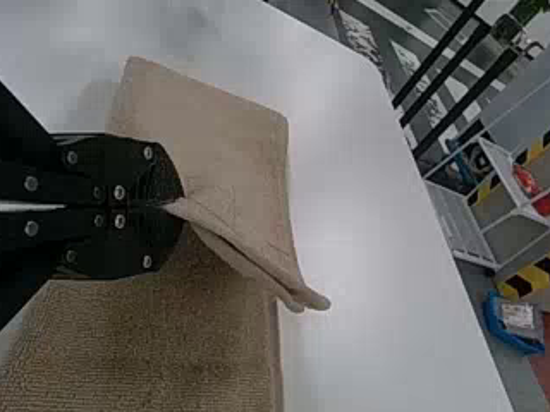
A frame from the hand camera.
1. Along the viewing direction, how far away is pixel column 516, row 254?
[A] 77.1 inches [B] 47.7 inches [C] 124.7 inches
[A] 77.1 inches
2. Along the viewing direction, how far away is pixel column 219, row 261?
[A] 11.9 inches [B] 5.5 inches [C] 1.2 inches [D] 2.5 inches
[A] 11.9 inches
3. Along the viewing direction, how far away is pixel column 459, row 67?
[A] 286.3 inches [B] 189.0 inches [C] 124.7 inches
[B] 189.0 inches
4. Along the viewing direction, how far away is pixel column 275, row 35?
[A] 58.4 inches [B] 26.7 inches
[B] 26.7 inches
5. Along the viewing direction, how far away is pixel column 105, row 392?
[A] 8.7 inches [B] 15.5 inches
[A] 8.7 inches
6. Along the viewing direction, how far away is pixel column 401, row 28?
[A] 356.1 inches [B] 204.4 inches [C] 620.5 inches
[B] 204.4 inches
